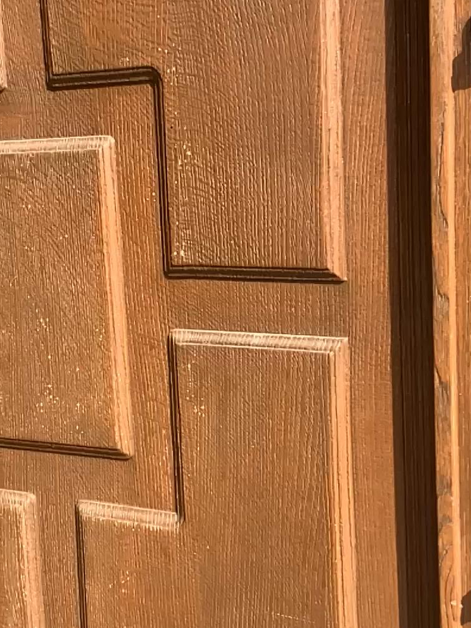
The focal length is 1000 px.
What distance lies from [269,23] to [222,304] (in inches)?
11.8

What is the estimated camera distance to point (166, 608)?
1172 millimetres

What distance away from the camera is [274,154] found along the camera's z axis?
102 centimetres

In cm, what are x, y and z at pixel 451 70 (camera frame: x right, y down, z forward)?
(20, -23, 93)

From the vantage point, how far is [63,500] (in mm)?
1221

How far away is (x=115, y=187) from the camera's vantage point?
111cm

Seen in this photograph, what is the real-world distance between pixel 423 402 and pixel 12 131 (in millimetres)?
560

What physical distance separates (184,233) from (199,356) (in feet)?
0.44

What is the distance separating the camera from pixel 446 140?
944 mm

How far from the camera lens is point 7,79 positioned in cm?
114

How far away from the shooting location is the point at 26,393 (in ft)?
3.95

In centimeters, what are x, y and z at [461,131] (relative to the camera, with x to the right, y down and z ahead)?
(21, -17, 93)

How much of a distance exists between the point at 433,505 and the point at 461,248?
26 cm

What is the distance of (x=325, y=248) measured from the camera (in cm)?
102

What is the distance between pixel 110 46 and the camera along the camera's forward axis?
42.3 inches

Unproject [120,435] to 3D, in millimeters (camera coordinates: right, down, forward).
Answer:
(-135, 141, 1167)
